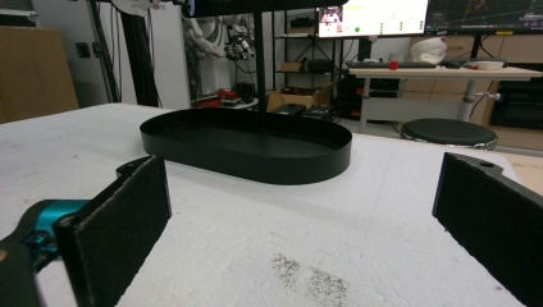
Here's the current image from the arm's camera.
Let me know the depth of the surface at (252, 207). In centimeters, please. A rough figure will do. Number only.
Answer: 24
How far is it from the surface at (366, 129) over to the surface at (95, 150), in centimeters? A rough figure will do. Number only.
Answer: 246
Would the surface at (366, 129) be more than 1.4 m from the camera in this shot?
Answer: Yes.
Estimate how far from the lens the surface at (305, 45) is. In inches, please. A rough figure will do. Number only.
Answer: 127
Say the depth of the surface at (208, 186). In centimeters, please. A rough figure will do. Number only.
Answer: 28
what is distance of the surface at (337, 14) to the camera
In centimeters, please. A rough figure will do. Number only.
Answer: 159
